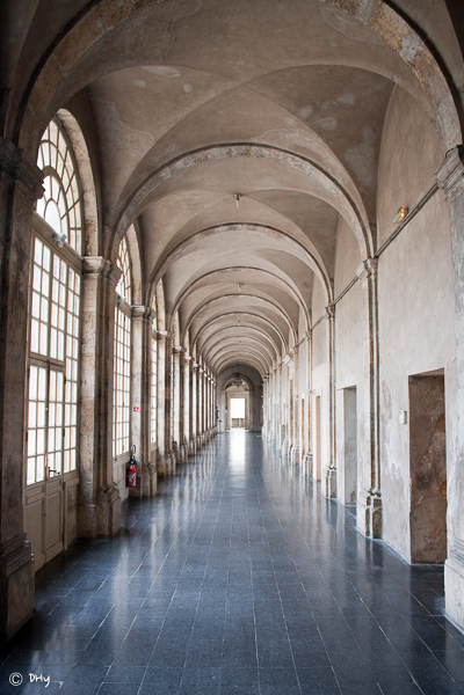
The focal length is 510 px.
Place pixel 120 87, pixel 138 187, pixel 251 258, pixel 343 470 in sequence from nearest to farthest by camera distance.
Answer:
1. pixel 120 87
2. pixel 138 187
3. pixel 343 470
4. pixel 251 258

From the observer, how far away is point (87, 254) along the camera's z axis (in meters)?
8.13

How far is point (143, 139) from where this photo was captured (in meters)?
8.14

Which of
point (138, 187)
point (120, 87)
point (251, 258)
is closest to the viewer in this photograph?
point (120, 87)

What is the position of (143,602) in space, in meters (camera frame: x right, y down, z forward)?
(-0.91, 2.62, 5.19)

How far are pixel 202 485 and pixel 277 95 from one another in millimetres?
9713

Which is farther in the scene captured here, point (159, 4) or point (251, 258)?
point (251, 258)

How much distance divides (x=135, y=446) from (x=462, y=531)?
27.6ft

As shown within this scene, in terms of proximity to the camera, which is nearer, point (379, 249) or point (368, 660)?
point (368, 660)

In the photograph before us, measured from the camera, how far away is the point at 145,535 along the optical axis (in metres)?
8.06

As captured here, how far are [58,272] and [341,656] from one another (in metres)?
5.70

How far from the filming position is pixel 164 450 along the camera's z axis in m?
15.5

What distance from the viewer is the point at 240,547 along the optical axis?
740cm

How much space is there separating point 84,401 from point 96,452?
84 centimetres

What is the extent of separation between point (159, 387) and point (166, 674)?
12.3 metres

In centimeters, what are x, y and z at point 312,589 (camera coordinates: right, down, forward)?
(90, 271, 568)

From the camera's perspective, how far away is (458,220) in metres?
4.80

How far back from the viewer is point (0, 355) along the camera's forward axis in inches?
177

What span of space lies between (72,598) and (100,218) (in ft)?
18.5

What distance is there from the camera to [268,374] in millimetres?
38750

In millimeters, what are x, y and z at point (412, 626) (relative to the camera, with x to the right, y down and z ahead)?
(1666, 2576, 4688)

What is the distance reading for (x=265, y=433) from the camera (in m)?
39.3

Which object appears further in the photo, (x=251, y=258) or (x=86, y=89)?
(x=251, y=258)
